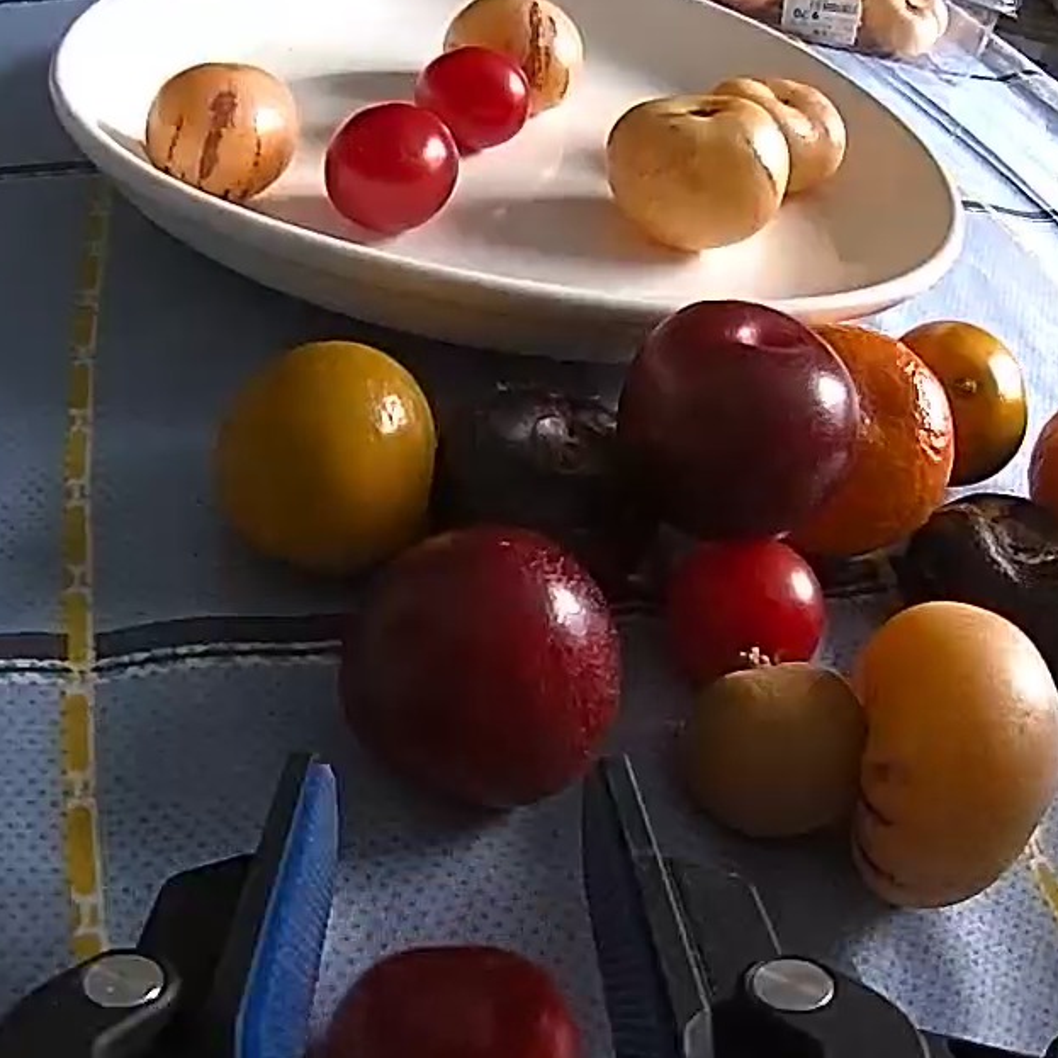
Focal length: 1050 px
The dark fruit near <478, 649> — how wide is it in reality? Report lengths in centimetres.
3.8
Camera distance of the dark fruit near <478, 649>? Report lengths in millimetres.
136
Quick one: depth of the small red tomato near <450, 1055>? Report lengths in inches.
4.0
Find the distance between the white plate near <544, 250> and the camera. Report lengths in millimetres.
253
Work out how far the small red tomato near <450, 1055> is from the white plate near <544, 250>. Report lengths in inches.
7.7
